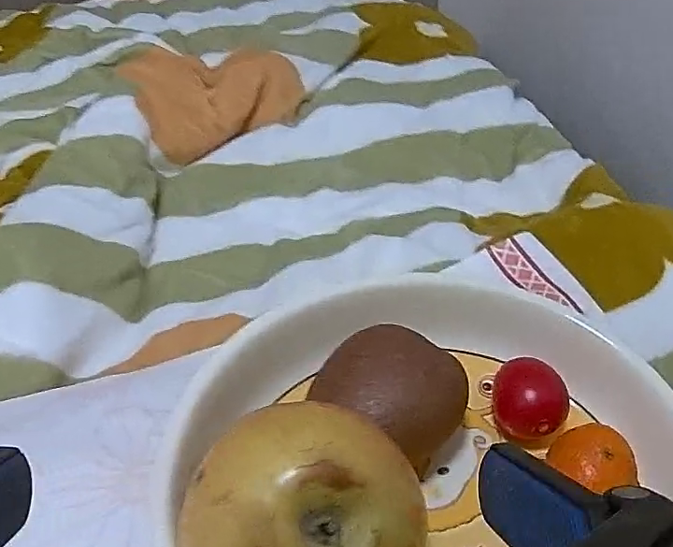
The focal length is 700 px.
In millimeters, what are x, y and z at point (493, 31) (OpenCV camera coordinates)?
(279, -418, 1144)

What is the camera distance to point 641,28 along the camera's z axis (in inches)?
32.38

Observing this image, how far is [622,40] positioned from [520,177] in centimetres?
32.3

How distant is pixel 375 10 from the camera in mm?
1035

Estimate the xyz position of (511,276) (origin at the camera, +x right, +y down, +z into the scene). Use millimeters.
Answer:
(92, 1, 358)

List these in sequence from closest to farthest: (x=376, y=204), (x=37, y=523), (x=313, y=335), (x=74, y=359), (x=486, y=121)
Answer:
(x=37, y=523) < (x=313, y=335) < (x=74, y=359) < (x=376, y=204) < (x=486, y=121)

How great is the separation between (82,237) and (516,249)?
0.37 m

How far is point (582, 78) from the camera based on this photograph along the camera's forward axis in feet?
3.17

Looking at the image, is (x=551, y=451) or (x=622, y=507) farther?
(x=551, y=451)

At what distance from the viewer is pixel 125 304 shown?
1.843 ft

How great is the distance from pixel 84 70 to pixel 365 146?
0.38 metres

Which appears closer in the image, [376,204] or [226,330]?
[226,330]

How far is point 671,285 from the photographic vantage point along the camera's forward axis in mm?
483

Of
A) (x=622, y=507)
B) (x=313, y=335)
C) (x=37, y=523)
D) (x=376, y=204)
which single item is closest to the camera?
(x=622, y=507)

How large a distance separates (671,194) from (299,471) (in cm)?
83.6

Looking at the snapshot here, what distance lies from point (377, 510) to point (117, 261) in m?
0.46

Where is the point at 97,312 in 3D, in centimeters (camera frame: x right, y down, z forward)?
(-18.8, 3.1, 53.0)

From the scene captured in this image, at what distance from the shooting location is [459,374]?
0.25m

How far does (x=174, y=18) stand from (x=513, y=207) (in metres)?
0.62

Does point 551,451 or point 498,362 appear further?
point 498,362

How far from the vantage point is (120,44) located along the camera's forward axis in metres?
0.86

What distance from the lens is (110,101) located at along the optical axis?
0.71 m

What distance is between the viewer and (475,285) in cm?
29.1
